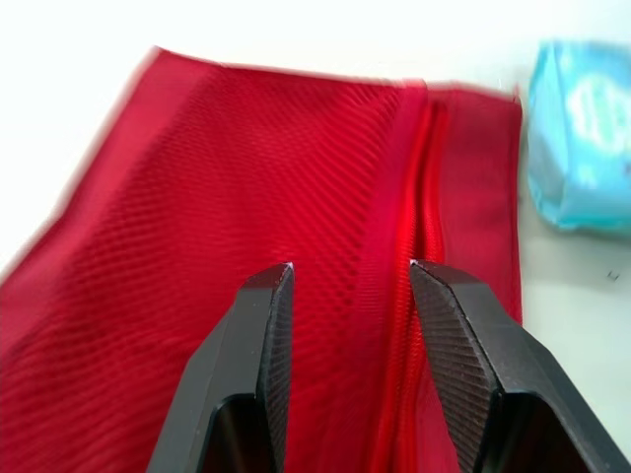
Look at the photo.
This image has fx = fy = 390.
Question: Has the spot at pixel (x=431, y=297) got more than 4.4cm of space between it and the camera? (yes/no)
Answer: yes

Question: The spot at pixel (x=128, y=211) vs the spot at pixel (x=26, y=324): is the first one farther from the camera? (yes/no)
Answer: yes

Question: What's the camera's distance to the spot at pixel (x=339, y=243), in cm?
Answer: 13.5

